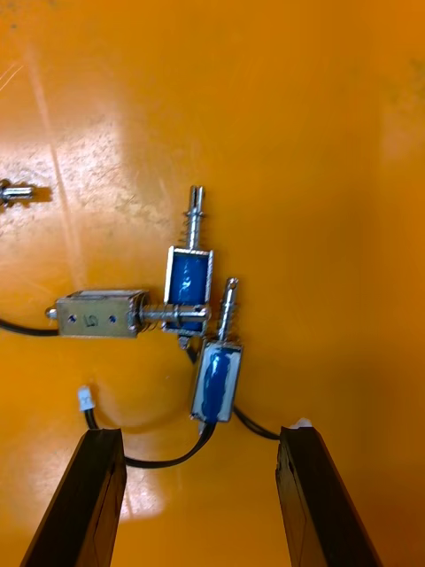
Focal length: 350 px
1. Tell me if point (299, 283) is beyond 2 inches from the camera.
Yes
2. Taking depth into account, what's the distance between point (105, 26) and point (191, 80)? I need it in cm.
3.4 centimeters
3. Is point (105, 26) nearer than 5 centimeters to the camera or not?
No
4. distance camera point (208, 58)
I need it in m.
0.122 meters
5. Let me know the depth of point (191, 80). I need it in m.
0.123 meters
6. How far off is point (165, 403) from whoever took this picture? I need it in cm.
14.5 centimeters
